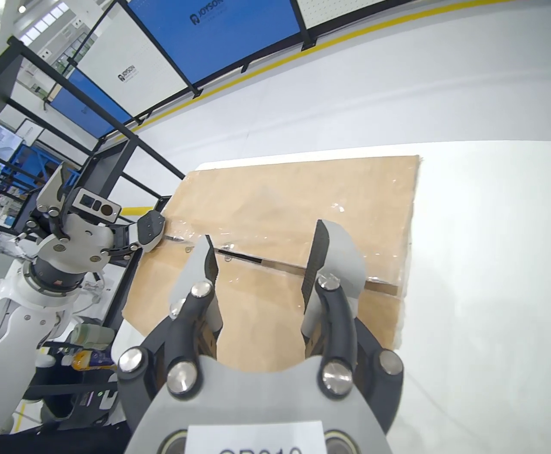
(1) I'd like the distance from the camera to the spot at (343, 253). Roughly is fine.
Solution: 91 millimetres
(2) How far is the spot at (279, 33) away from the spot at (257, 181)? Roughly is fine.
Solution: 2429 millimetres
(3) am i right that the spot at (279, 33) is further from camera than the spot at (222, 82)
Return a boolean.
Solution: false
